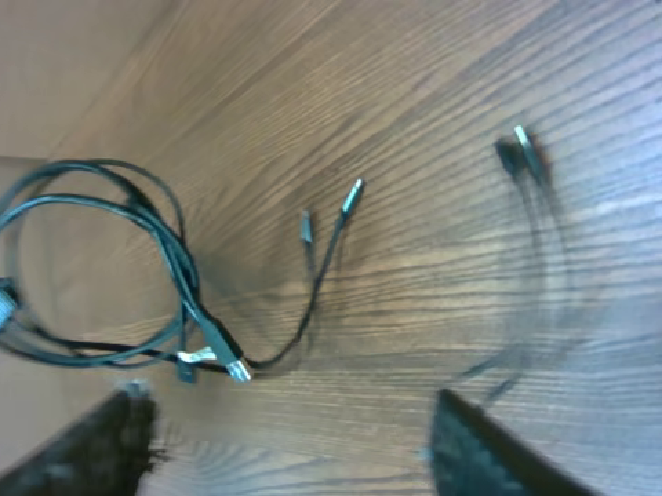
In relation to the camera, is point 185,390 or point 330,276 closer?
point 330,276

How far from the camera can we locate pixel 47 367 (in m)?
0.881

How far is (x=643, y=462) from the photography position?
9.98 inches

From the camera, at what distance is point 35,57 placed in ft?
1.922

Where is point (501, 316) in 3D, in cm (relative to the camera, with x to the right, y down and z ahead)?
(11.0, 4.4, 29.9)

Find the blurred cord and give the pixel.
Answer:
(531,157)

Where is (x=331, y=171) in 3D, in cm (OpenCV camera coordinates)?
(0.0, -6.6, 38.5)

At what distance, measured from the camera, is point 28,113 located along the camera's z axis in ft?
2.360

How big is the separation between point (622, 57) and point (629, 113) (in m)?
0.031

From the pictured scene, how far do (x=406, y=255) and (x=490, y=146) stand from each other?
3.80 inches

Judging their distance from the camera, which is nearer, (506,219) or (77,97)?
(506,219)

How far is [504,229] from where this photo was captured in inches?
11.58

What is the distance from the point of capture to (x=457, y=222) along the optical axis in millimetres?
315

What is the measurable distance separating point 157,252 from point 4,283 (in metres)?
0.364

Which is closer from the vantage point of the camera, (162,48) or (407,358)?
(407,358)

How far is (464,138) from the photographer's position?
1.010 feet

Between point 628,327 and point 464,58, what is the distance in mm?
192

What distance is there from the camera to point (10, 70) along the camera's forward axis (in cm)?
60.3
